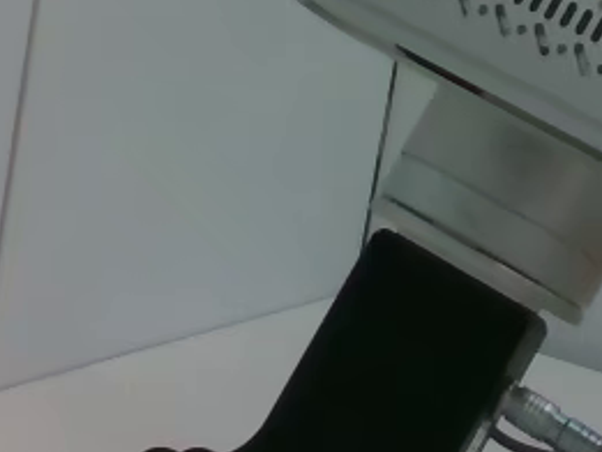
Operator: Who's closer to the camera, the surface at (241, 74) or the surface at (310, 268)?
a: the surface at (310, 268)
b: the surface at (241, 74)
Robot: b
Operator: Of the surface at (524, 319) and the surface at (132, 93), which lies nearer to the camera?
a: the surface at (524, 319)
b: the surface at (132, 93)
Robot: a
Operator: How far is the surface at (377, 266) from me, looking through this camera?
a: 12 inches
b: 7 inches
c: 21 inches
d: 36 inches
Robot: a
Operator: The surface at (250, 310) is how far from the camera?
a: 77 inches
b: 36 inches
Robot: b
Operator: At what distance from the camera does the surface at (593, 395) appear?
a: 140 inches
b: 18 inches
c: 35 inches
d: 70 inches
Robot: c
